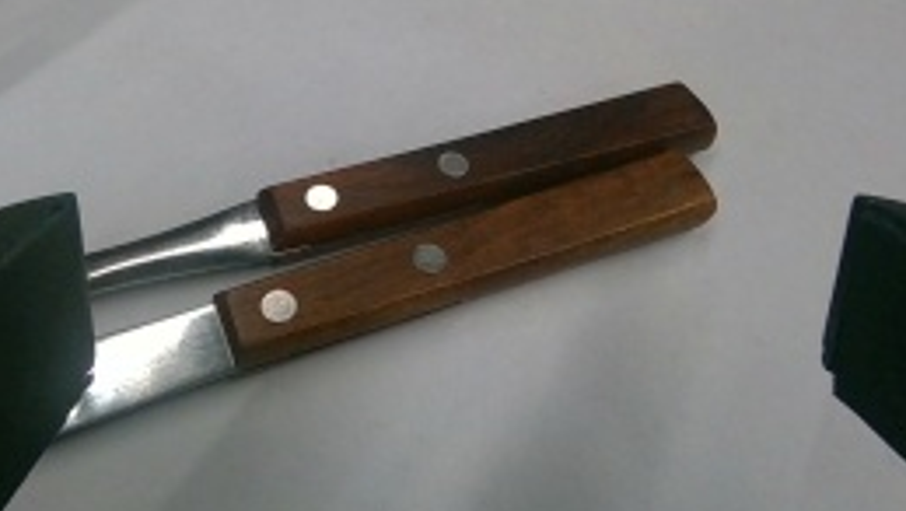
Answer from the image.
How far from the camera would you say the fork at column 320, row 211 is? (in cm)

~13.9 centimeters

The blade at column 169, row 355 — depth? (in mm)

~125 millimeters

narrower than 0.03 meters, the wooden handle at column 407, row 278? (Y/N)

Y

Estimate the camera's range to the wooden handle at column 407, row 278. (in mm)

~134 millimeters

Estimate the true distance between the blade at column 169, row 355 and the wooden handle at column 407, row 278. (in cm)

~4.2 centimeters

